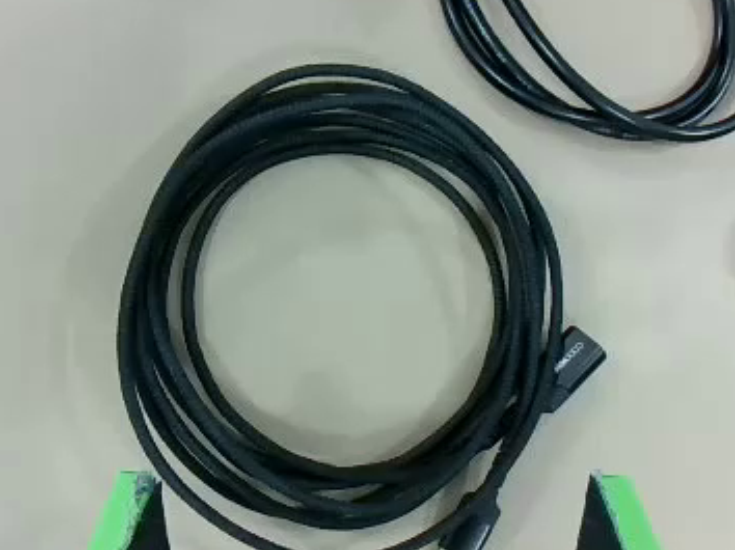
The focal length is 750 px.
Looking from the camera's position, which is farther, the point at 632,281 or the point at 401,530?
the point at 632,281

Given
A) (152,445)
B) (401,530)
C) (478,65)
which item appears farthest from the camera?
(478,65)

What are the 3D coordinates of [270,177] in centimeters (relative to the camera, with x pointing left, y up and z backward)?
(3.3, 3.4, -25.5)

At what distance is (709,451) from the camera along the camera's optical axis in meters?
0.273

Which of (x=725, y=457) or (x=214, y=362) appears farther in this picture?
(x=725, y=457)

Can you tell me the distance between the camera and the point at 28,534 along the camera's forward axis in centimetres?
22.6

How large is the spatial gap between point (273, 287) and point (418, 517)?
0.307 ft

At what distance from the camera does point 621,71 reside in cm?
28.5

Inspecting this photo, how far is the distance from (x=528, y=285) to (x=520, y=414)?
0.044 metres

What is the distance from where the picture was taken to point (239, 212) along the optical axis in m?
0.252

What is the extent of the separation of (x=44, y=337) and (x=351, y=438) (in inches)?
4.30

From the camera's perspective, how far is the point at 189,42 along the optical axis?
0.841 feet

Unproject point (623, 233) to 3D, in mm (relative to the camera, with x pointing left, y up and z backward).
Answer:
(-98, 16, -276)

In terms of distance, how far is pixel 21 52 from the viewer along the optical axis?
0.245 metres

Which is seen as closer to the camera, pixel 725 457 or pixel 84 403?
pixel 84 403

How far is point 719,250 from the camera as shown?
0.931 feet

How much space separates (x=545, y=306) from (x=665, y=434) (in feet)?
0.237

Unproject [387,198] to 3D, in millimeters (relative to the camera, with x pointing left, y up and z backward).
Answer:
(-7, 27, -261)

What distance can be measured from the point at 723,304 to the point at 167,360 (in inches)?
8.41

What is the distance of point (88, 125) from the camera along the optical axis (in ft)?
0.809

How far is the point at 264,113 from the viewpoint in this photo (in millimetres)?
245

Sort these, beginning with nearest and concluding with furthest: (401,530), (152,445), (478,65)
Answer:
(152,445) → (401,530) → (478,65)

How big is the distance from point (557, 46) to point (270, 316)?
15.2 cm
